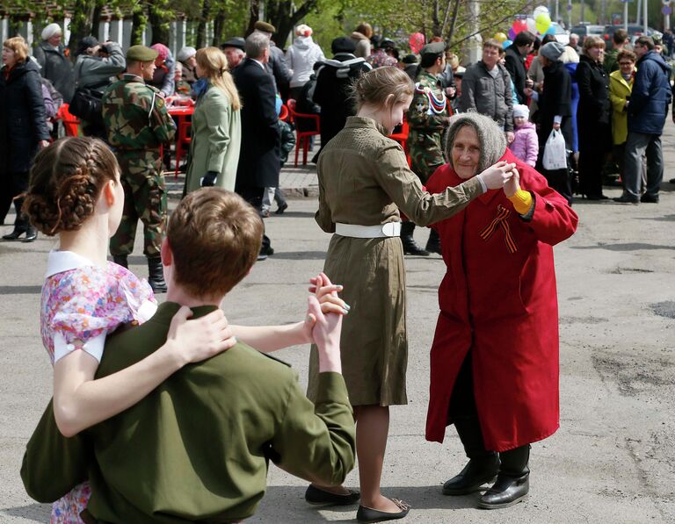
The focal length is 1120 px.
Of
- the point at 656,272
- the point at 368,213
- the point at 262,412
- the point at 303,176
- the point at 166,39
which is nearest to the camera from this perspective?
the point at 262,412

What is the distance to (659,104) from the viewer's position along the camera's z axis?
46.2 feet

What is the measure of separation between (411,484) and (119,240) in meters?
4.30

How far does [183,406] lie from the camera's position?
91.4 inches

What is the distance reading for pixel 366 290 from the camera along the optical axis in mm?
4559

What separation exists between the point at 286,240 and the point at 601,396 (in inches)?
218

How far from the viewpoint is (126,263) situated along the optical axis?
9.03 metres

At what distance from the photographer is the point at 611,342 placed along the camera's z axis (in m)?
7.55

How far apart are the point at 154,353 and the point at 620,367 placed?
516 cm

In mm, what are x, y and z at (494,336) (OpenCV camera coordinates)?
(652, 310, 4660)

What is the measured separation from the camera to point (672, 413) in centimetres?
607

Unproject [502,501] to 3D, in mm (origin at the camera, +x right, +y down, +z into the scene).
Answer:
(703, 1024, 4789)

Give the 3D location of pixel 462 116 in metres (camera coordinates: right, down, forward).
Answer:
(0.51, -0.60, 4.59)

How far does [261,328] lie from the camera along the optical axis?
286 centimetres

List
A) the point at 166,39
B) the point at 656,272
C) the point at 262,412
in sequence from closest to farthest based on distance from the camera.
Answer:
the point at 262,412 → the point at 656,272 → the point at 166,39

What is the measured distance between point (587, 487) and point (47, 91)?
9.94m

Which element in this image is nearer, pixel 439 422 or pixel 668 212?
pixel 439 422

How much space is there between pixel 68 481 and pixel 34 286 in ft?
23.7

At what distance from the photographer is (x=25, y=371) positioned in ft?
22.2

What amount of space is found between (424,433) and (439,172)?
1528 mm

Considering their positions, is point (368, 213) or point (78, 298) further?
point (368, 213)

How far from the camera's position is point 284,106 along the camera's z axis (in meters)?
15.6
